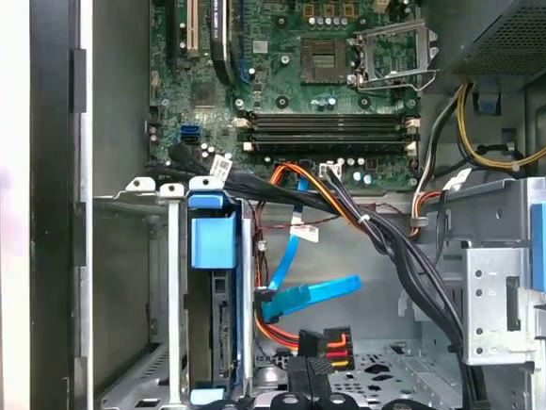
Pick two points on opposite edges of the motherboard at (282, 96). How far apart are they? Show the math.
True size ~ 24.2 cm
Endpoints: (151, 96), (418, 96)
Apparent size = 418 - 151 = 267 px
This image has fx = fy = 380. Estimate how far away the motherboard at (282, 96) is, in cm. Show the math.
Depth = focal length * true size / apparent size = 380 * 24.2 / 267 = 34.4 cm
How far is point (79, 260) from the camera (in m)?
0.18
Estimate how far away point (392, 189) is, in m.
0.34
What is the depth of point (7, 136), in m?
0.35
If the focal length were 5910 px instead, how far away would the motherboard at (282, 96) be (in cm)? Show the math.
Depth = focal length * true size / apparent size = 5910 * 24.2 / 267 = 535.7 cm
